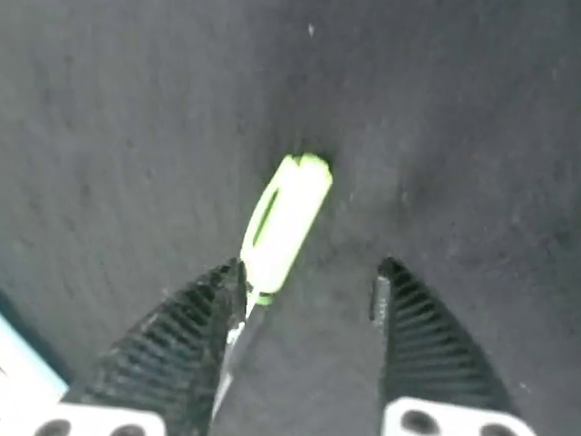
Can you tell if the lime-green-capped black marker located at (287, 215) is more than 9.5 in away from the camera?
no
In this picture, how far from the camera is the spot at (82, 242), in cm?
14.7 cm from the camera.
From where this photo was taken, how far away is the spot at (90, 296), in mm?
Approximately 156 mm.
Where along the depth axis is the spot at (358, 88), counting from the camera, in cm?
Roughly 12.1 cm from the viewpoint.
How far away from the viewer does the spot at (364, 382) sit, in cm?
The depth is 16.8 cm.
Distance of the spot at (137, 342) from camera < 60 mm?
no
